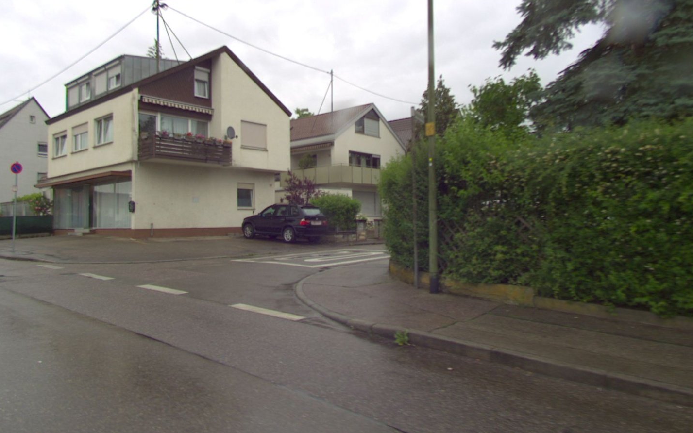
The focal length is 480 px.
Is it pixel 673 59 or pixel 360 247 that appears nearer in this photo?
pixel 673 59

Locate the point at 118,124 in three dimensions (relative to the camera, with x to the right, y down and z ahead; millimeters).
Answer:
(-10712, -4184, 21708)

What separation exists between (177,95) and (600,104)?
64.5 feet

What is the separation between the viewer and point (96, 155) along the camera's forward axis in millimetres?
23124

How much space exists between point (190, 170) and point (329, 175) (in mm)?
10684

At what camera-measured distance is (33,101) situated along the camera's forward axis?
141 feet

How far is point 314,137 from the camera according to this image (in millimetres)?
34311

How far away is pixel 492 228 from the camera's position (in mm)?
7339

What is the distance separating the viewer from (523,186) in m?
6.94

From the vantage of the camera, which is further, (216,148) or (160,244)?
(216,148)

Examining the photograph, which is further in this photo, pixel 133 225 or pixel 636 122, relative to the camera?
pixel 133 225

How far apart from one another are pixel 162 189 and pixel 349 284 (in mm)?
9894

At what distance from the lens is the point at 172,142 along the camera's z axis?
819 inches

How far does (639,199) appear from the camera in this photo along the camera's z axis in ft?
20.3

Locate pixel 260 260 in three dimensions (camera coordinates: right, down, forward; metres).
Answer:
(-2.92, 1.44, 16.17)

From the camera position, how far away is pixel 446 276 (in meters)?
8.07

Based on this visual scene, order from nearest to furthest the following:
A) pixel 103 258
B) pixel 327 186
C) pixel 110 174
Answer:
pixel 103 258 < pixel 110 174 < pixel 327 186

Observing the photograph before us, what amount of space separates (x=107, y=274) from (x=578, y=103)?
10952mm

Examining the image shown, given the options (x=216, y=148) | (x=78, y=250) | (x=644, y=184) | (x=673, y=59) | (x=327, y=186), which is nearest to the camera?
(x=644, y=184)

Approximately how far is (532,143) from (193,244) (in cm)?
1640

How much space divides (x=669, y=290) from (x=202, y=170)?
69.9 ft

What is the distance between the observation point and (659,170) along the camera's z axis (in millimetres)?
5895

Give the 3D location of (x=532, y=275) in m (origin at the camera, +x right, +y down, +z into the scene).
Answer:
(2.53, 0.79, 6.98)
